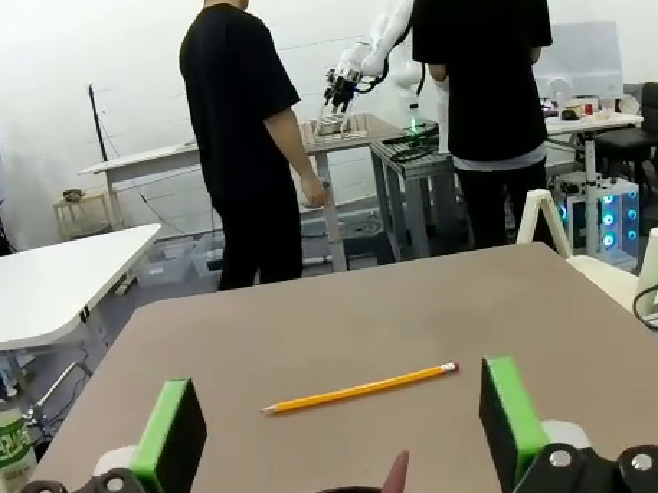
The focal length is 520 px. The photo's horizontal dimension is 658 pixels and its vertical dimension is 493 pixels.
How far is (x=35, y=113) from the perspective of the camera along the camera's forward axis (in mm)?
3938

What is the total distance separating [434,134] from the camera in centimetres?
284.1

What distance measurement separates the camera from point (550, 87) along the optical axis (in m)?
2.30

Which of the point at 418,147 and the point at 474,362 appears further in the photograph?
the point at 418,147

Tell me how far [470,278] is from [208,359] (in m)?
0.34

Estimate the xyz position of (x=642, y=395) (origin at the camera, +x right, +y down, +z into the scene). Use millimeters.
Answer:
(262, 126, 370)

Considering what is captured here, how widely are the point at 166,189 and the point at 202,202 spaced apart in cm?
33.2

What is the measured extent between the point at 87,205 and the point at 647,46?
14.875ft

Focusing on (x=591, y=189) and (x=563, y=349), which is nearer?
(x=563, y=349)

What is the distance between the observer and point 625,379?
39.6cm

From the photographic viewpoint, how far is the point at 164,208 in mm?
4352

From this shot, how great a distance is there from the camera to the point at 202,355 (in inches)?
22.42

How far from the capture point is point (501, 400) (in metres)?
0.12

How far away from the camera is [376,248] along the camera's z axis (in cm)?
257.8

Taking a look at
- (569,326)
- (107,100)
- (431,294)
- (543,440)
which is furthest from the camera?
(107,100)

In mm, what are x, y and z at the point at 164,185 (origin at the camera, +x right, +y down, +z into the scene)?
(-1397, -517, 4278)

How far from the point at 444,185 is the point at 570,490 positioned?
2.83 m

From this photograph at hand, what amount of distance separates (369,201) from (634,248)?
2.28 meters

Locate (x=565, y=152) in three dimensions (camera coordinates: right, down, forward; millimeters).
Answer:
(1365, -542, 2778)

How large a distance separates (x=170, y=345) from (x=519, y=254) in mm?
477

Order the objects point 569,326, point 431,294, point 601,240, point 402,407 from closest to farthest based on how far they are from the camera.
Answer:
point 402,407 < point 569,326 < point 431,294 < point 601,240

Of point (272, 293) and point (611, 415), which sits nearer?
point (611, 415)

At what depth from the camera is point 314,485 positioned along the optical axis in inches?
14.06
